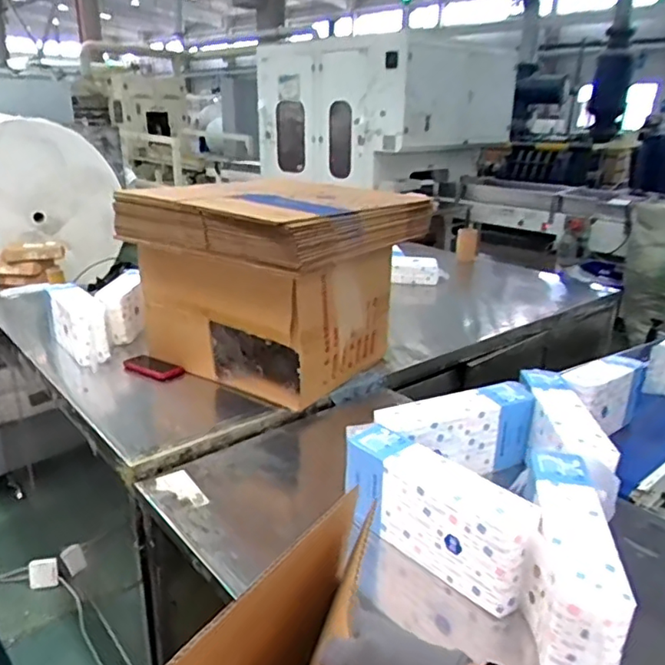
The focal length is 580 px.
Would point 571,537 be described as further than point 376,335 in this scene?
No

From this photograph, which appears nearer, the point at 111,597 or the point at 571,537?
the point at 571,537

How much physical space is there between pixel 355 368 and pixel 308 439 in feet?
0.804

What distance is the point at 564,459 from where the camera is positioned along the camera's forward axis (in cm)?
98.1

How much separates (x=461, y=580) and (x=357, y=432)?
30.0 centimetres

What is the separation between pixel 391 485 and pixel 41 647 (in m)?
1.198

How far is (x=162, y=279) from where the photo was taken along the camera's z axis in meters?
1.414

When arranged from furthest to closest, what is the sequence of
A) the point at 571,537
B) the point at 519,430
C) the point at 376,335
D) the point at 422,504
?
the point at 376,335 → the point at 519,430 → the point at 422,504 → the point at 571,537

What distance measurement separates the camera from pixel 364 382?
1518 mm

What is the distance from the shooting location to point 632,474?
161.2 cm

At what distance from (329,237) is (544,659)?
81.8 centimetres

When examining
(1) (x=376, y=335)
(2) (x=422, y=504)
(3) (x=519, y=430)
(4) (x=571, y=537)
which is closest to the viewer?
(4) (x=571, y=537)

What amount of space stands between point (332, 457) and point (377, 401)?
9.17 inches

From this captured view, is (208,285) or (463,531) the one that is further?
(208,285)

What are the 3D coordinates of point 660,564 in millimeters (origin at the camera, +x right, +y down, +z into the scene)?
(560, 395, 987)

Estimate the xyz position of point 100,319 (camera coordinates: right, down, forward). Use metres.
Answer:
(-0.627, -0.034, 1.565)

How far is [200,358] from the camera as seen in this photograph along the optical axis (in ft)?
4.917

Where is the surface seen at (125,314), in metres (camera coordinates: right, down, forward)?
(-0.605, -0.053, 1.689)

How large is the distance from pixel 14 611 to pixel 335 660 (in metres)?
1.873

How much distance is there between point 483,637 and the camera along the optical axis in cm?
87.1

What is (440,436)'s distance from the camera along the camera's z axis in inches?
43.17

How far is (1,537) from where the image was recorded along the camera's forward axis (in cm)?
204.5

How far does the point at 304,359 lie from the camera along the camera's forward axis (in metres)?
1.325
